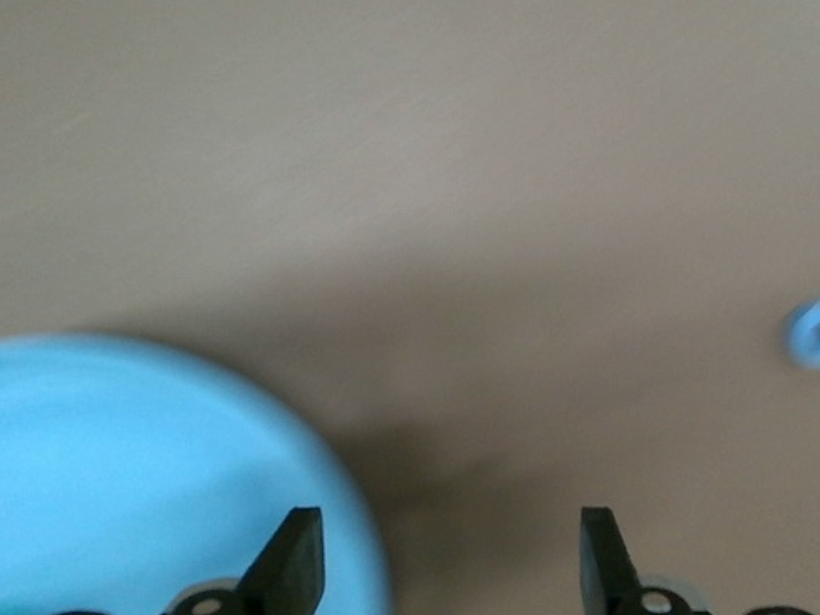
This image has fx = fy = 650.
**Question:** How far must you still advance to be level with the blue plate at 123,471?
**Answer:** ~5.5 centimetres

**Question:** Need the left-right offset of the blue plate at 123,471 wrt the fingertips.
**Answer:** 11.5 centimetres to the left

